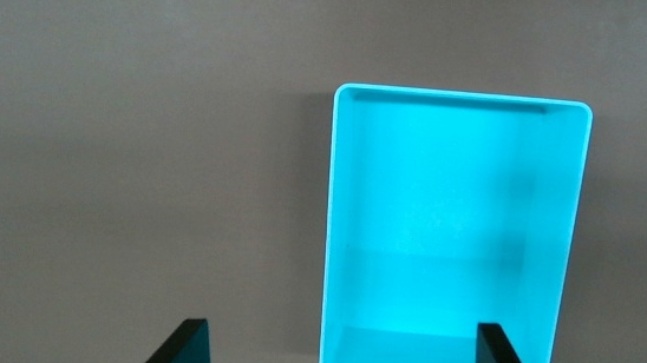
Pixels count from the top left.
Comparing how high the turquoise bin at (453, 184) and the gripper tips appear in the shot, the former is higher.
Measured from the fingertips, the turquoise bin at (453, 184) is 387 millimetres away.
